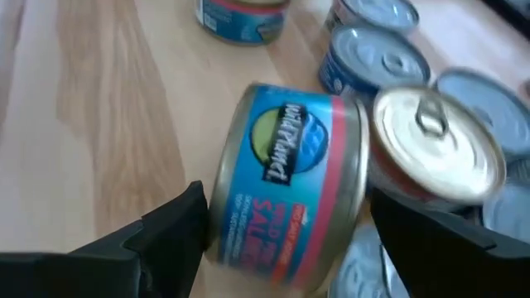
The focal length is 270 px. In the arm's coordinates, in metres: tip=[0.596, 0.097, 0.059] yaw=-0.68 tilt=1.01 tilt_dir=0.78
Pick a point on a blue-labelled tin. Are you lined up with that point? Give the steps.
Blue-labelled tin: pixel (289, 186)
Spot straight below the gripper: (295, 196)
Offset right in the image ≈ -0.008 m
Offset up in the image ≈ -0.009 m, after correcting for the viewing angle (in raw pixels, the point is above the landing spot)
Image right, in the arm's axes = (cos(yaw), sin(yaw)) = (cos(-0.68), sin(-0.68)) = (0.778, -0.629)
Image up, in the arm's axes = (-sin(yaw), cos(yaw)) = (0.629, 0.778)
Move = offset right * image right + offset up * image up = -0.008 * (0.778, -0.629) + (-0.009) * (0.629, 0.778) = (-0.012, -0.002) m
Target = tip + move = (0.596, 0.097) + (-0.012, -0.002) = (0.584, 0.095) m
Length of the move = sqrt((-0.012)^2 + (-0.002)^2) = 0.012 m
Lined up (within 0.02 m)? 0.012 < 0.02, so yes
